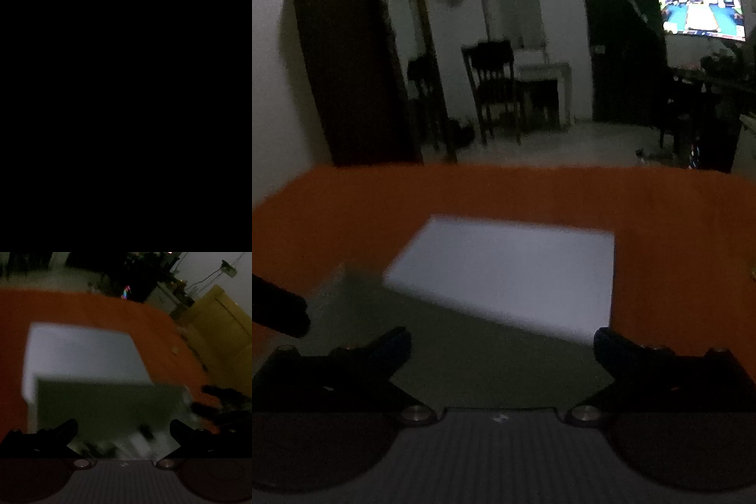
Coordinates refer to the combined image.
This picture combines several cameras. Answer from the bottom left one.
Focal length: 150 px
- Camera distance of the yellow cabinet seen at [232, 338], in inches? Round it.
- Roughly 28 in.
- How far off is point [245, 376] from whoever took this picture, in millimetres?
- Roughly 662 mm.
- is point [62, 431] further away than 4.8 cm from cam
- Yes.
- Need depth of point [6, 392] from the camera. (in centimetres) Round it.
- Roughly 24 cm.
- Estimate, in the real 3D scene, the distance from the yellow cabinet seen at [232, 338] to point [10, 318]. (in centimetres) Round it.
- Roughly 113 cm.
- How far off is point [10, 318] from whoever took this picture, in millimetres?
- Roughly 343 mm.
